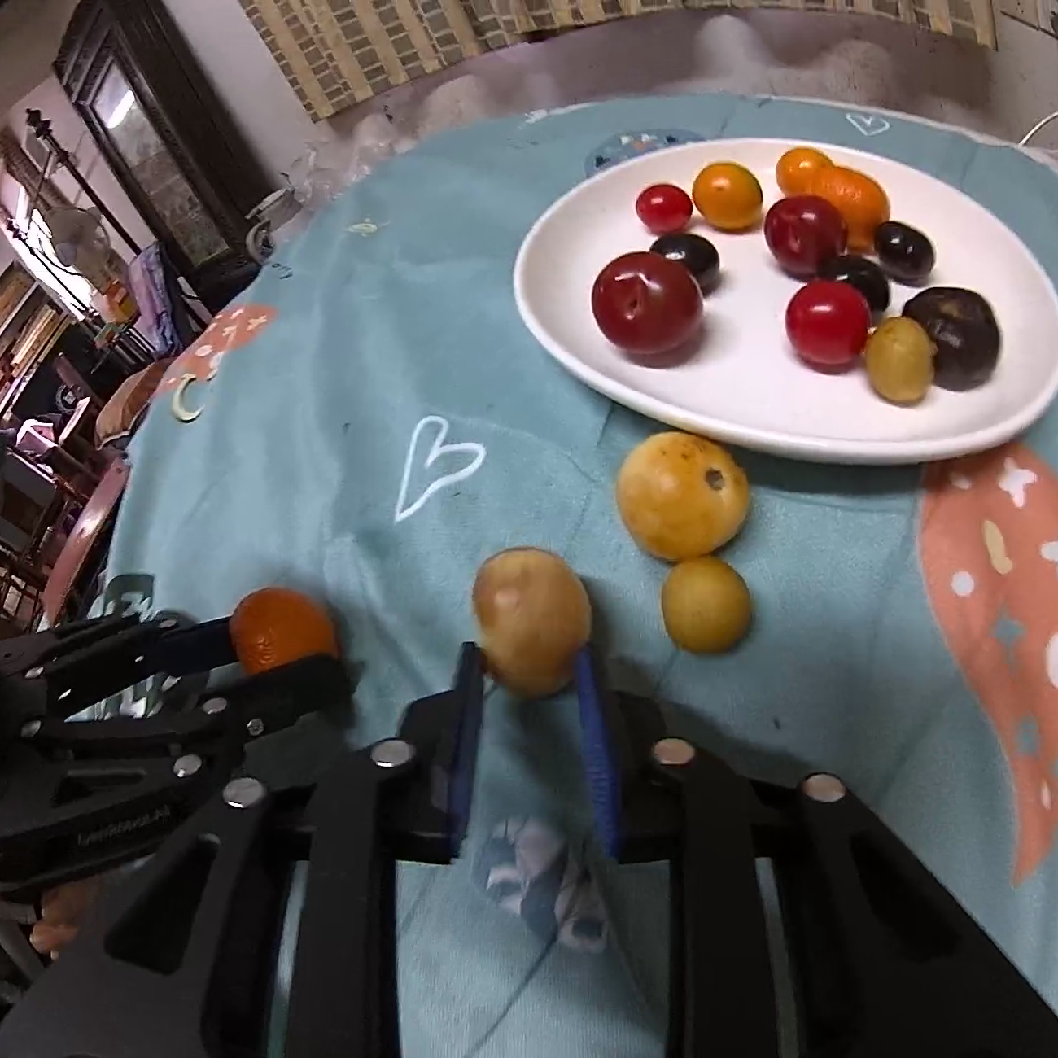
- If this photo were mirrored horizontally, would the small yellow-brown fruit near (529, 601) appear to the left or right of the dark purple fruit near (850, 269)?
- right
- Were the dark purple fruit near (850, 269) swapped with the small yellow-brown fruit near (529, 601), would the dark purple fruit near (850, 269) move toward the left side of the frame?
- yes
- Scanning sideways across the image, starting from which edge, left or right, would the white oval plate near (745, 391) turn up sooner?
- right
